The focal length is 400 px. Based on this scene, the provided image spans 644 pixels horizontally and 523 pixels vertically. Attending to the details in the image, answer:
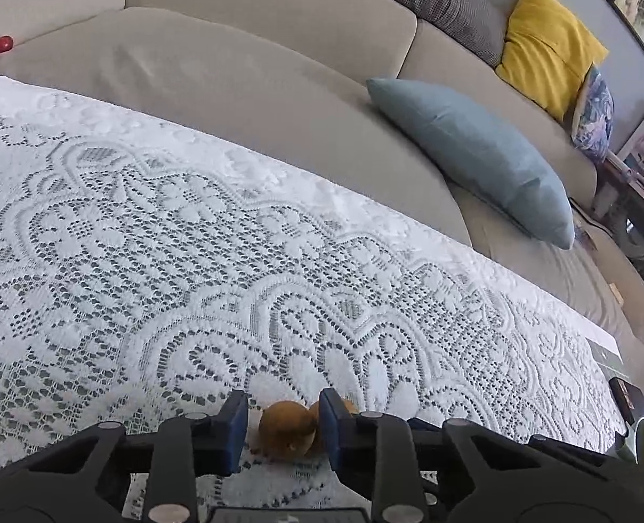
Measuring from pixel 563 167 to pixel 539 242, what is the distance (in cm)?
81.9

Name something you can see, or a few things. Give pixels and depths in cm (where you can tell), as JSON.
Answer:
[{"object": "white lace tablecloth", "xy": [125, 246]}, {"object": "yellow cushion", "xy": [546, 49], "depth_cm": 103.8}, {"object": "blue cushion", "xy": [482, 157], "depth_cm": 61.6}, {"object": "small red ball", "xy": [2, 45], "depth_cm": 34.5}, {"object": "beige sofa", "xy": [231, 71], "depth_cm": 49.7}]

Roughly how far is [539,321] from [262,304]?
1.202ft

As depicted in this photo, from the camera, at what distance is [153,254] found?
21.0 centimetres

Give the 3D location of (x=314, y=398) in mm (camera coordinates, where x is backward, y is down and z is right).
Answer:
(-193, 69, -3)

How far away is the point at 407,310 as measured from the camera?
295mm

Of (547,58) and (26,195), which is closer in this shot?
(26,195)

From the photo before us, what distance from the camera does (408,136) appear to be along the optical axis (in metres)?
0.672

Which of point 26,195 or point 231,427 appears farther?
point 26,195

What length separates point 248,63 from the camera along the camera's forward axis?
1.789ft

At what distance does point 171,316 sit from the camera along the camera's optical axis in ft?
0.612

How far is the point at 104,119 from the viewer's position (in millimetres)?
290

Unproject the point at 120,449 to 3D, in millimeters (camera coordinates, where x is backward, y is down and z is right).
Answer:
(-77, 44, -47)

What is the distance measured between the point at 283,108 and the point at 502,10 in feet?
3.627

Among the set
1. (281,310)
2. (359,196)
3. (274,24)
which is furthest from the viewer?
(274,24)

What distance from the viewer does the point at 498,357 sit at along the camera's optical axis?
317 millimetres

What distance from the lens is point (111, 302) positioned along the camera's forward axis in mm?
174

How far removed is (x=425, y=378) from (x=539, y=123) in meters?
1.269
